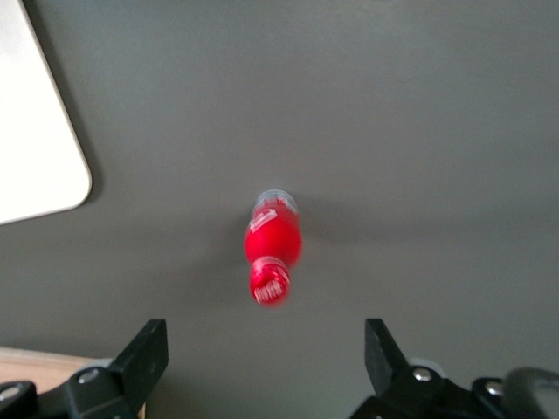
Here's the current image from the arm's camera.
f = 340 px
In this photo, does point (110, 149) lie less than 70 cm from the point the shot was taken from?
yes

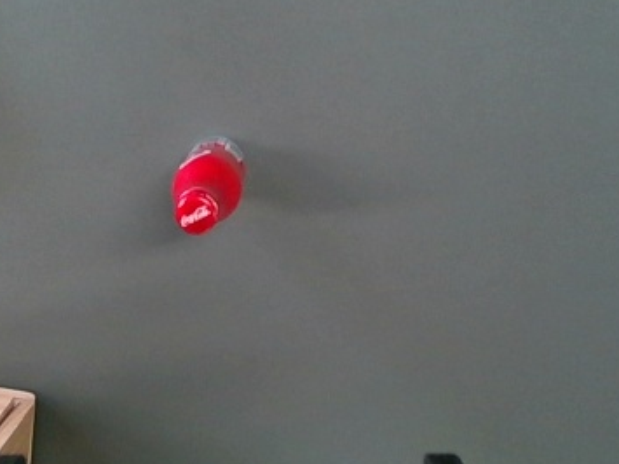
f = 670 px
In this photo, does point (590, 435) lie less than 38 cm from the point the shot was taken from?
no

